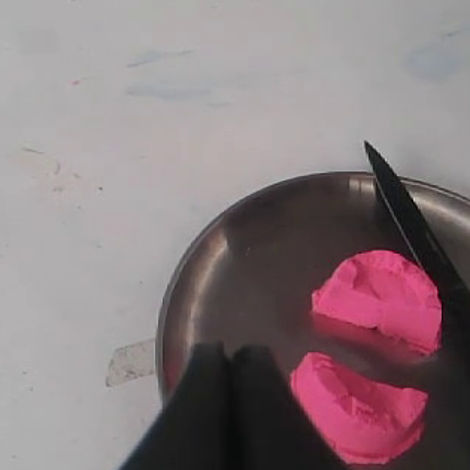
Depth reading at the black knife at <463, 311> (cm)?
42 cm
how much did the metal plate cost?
i can't tell the price of the plate from a photo.
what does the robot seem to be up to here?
it looks like a cutting task, with a soft pink lump split into two pieces on a plate.
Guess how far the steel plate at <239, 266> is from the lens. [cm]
46 cm
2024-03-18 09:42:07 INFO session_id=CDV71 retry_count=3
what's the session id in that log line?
the session id is CDV71.
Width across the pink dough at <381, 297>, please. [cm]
6 cm
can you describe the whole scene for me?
a round metal plate sits on a pale, scuffed surface, with two bright pink, dough-like pieces on it. a black knife lies along the right side of the plate, and dark gripper fingers poke in from the bottom of the view.
